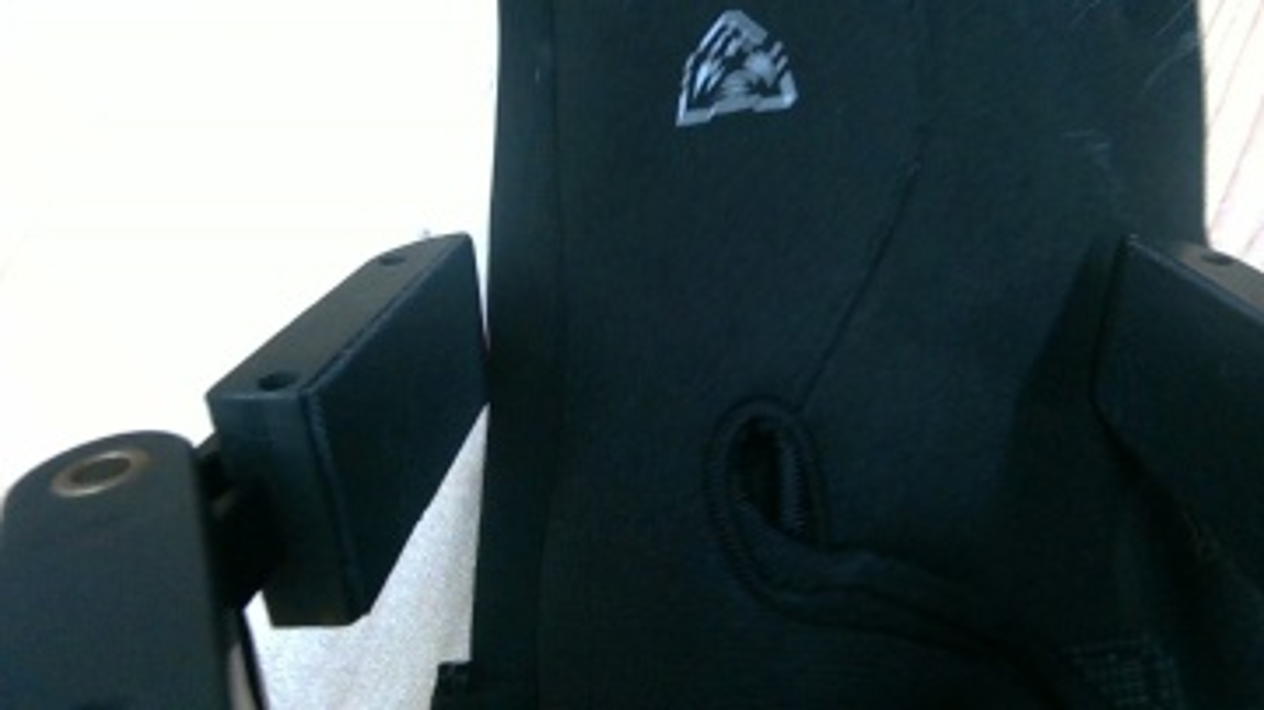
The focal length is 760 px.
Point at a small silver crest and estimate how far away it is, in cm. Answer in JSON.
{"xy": [733, 68], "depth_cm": 11.0}
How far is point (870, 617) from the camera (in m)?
0.092
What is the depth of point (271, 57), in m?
0.123
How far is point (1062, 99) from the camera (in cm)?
10.8
